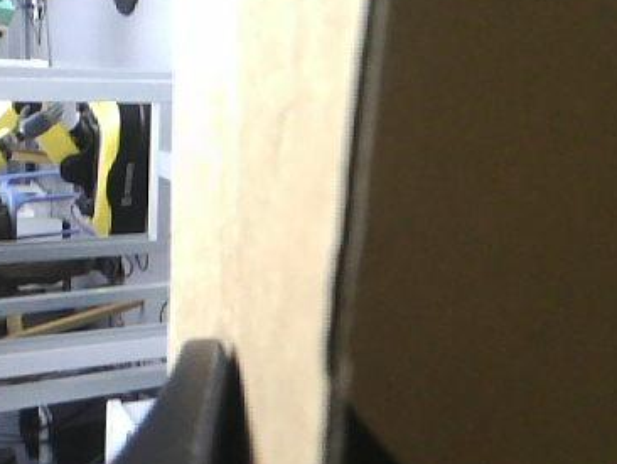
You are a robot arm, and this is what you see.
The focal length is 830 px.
Input: Depth reading at point (132, 135)?
Output: 313.0 centimetres
Input: Please give distance of point (154, 14) from point (41, 51).
Output: 144.3 centimetres
Input: How far away from the viewer does point (41, 51) sit?
Output: 439.0 centimetres
Input: Estimate depth: point (236, 380).
Output: 10.7 centimetres
Input: Ranking point (154, 14) and point (332, 454) by distance from the camera, which comes out farther?
Output: Point (154, 14)
Input: please estimate depth for point (142, 429)
Output: 9.0 centimetres
Input: From where this photo was taken, how far away is point (265, 459)?
Output: 9.6 centimetres
Input: Based on this photo, what's the distance between point (265, 459) and point (142, 429)?
Output: 1.5 centimetres
